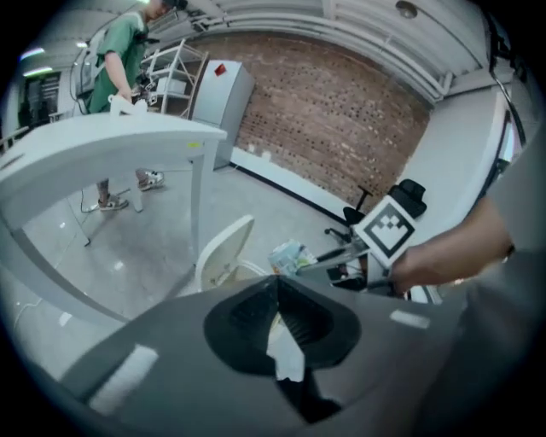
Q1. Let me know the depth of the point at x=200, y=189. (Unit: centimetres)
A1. 39.5 cm.

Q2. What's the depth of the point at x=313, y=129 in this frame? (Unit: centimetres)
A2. 150.3 cm.

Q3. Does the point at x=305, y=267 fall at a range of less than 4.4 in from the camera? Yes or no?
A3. No.

